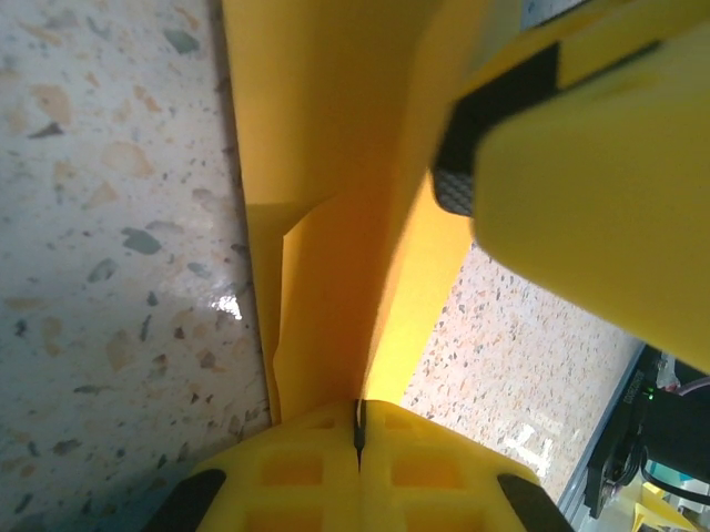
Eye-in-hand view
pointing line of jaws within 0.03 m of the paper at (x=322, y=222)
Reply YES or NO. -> NO.
